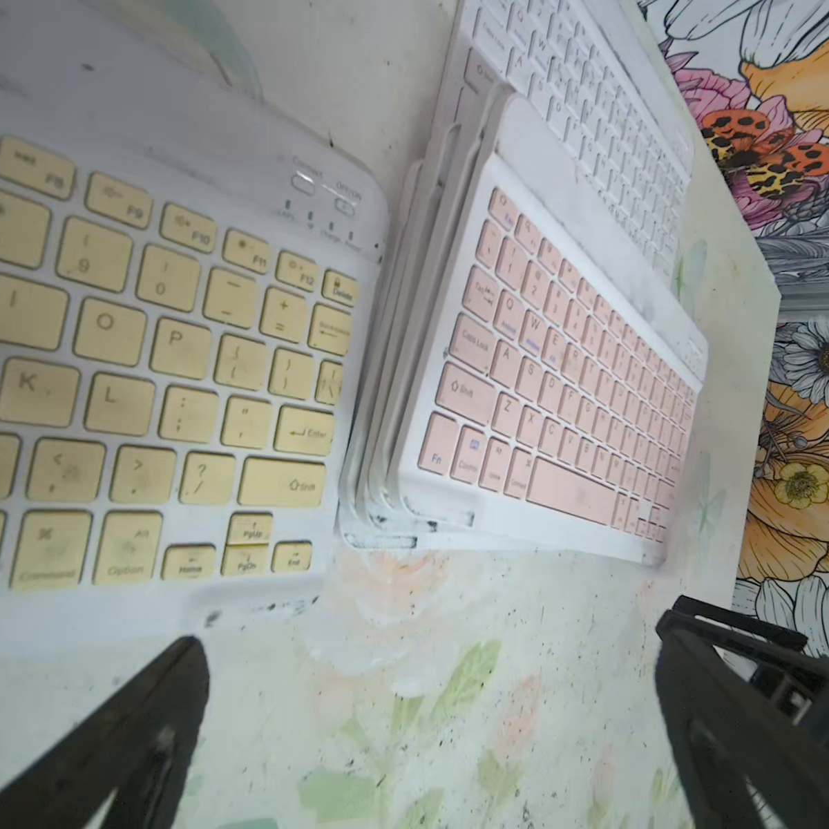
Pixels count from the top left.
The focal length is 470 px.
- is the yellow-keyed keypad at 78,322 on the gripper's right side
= No
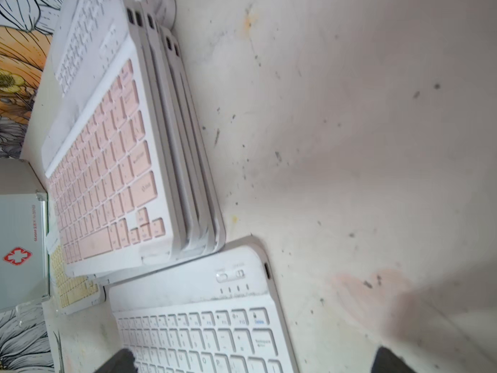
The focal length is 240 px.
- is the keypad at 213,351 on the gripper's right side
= No
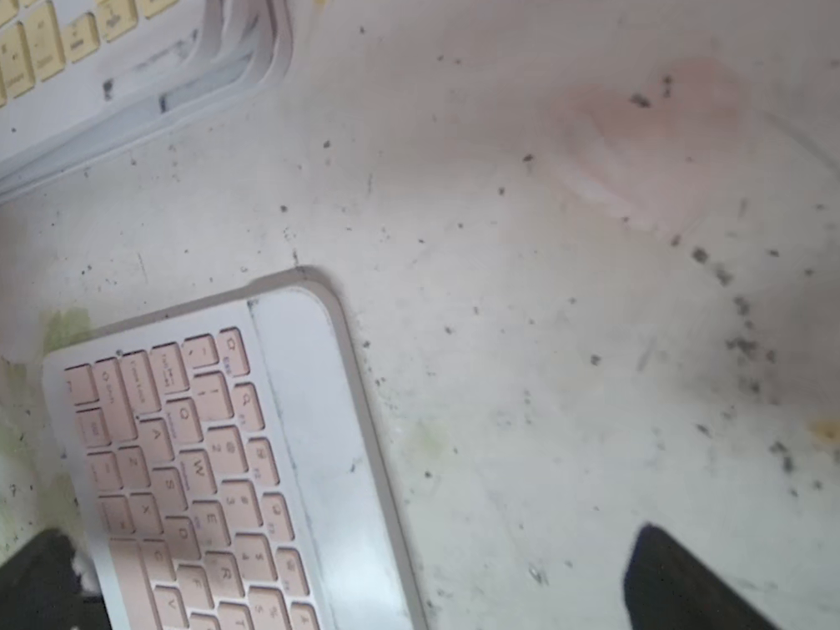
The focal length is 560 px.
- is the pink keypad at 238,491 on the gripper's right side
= No
